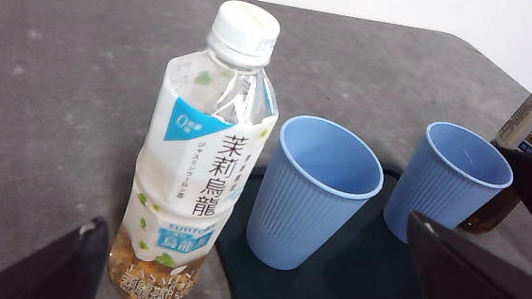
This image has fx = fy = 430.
What side-to-side motion aligns the claw with the bottle located at (215, 113) in millimetres? Reply in plain English.

About 21mm to the left.

Work out how far left or right the blue cup located at (322, 201) is from the claw. (Unit: millimetres) Reply in plain English.

Roughly 42mm to the right for the blue cup located at (322, 201).

For this image, determine the depth of the bottle located at (215, 113). (Unit: millimetres) Reply in plain English.

The bottle located at (215, 113) sits about 201mm away.

If the hand keeps moving straight where it points, how far until the fingertips are level with the blue cup located at (322, 201) in millimetres? Reply in plain English.

That'd be 149mm.

